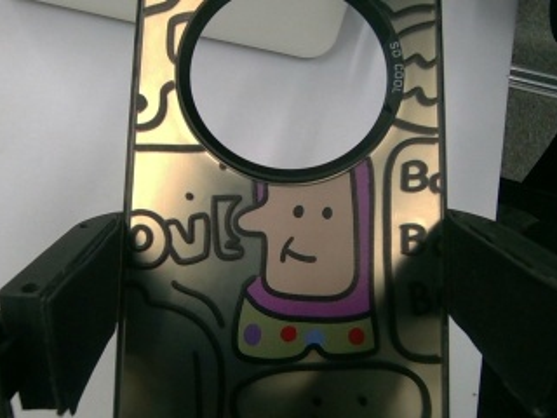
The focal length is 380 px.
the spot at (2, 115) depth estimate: 22.6 centimetres
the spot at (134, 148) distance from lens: 8.4 centimetres
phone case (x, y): (282, 262)
